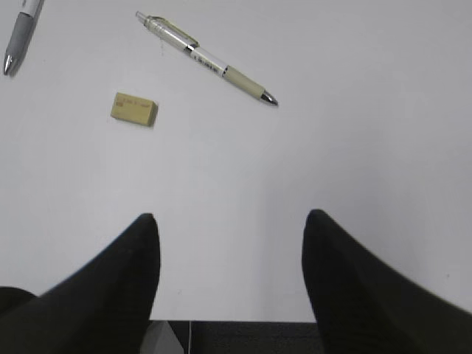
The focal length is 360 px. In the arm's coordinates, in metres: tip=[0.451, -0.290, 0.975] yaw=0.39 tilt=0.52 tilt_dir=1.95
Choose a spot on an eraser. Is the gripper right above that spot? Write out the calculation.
Eraser: at (133, 108)
Where the gripper would land: (228, 213)
Error right in the picture ≈ -0.080 m
Error up in the picture ≈ 0.089 m
Picture right, in the arm's axes = (cos(yaw), sin(yaw)) = (cos(0.39), sin(0.39)) = (0.925, 0.380)
Picture up, in the arm's axes = (-sin(yaw), cos(yaw)) = (-0.380, 0.925)
Move = error right · picture right + error up · picture up = -0.080 · (0.925, 0.380) + 0.089 · (-0.380, 0.925) = (-0.108, 0.052) m
Target = tip + move = (0.451, -0.290) + (-0.108, 0.052) = (0.343, -0.238) m
Distance to move = √((-0.108)² + 0.052²) = 0.120 m
Lined up (within 0.02 m)? 0.120 ≥ 0.02, so no
